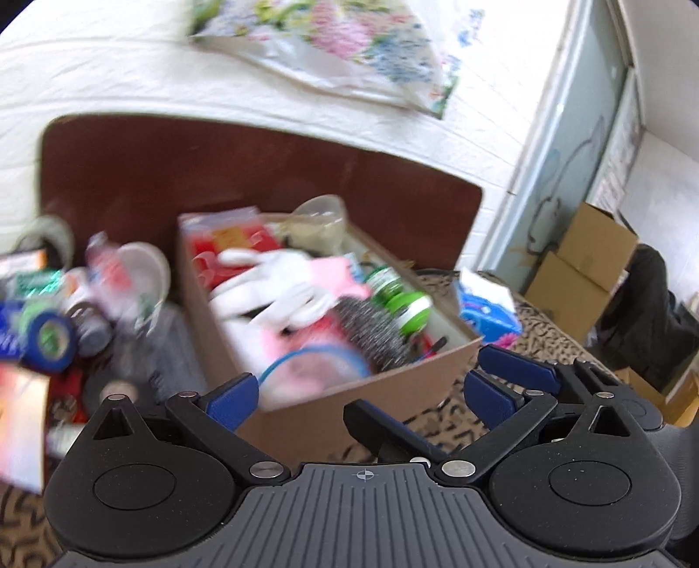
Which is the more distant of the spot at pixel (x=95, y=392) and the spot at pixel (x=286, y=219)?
The spot at pixel (x=286, y=219)
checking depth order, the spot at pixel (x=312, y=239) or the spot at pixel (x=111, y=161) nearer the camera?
The spot at pixel (x=111, y=161)
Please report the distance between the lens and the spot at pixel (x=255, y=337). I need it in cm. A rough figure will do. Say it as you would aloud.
Twenty-four centimetres
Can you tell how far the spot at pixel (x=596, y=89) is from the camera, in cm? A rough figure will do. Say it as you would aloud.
Eighty-nine centimetres
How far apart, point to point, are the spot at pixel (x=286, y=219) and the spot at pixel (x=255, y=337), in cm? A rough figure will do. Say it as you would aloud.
Twenty-six centimetres
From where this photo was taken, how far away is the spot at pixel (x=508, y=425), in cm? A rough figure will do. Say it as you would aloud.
Eight centimetres
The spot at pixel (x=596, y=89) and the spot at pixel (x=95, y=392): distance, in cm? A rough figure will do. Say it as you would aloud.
One hundred seventy centimetres
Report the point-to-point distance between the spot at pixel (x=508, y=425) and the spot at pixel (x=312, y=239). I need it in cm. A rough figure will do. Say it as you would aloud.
Forty centimetres
